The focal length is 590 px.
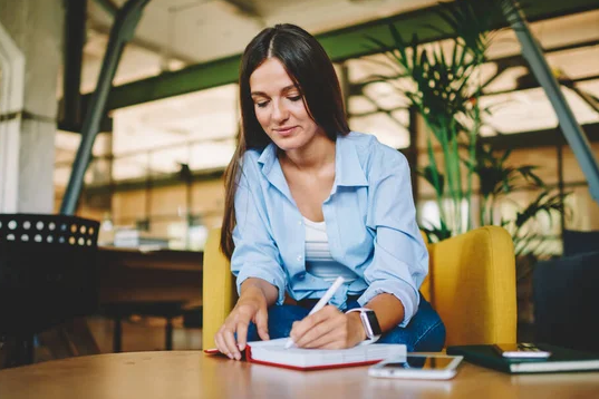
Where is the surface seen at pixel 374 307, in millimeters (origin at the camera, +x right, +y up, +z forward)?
(153, -220, 1209)

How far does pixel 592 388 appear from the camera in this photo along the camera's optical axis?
76 centimetres

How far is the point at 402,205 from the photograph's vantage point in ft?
4.72

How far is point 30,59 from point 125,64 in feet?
13.8

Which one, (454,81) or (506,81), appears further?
(506,81)

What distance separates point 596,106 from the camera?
781cm

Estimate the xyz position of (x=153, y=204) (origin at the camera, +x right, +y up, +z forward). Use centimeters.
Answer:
(-354, -12, 1443)

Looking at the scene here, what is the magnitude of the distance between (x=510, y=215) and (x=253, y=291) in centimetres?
865

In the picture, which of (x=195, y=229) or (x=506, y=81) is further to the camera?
(x=195, y=229)

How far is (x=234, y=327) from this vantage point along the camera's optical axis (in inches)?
45.1

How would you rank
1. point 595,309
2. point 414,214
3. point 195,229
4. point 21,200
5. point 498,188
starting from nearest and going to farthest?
point 414,214 < point 595,309 < point 498,188 < point 21,200 < point 195,229

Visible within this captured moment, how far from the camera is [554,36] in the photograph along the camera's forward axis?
8701mm

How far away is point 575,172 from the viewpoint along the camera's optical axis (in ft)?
26.6

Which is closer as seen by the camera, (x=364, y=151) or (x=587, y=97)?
(x=364, y=151)

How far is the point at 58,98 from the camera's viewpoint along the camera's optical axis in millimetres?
6090

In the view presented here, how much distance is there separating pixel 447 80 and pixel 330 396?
2.29 meters

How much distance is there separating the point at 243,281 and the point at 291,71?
20.3 inches

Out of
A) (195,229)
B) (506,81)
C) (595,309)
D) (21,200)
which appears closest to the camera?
(595,309)

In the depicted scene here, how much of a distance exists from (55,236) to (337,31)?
536 cm

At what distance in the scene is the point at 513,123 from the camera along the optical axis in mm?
10375

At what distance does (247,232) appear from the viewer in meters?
1.54

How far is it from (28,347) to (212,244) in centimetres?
150

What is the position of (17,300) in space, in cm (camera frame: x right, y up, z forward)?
(-115, -41, 242)
